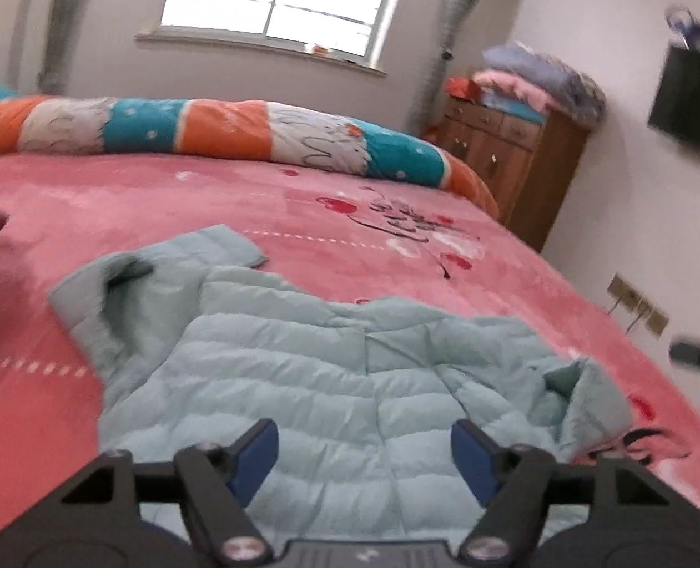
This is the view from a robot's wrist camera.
what depth is the spot at pixel column 326, row 329 at
I need it in inches.
Answer: Approx. 14.7 inches.
Measure how much further back the spot at pixel column 634, row 142 is relative to the spot at pixel column 385, row 463. I need it in inches.
Answer: Approx. 41.7 inches.
Would you say the spot at pixel column 524, row 191 or the spot at pixel column 36, row 359 is farther from the camera?
Answer: The spot at pixel column 524, row 191.
Depth to the spot at pixel column 386, row 335, please. I need it in inches.
Answer: Approx. 15.2 inches.
Give me the depth of the spot at pixel column 473, row 331. I need it in inches.
Answer: Approx. 15.5 inches.
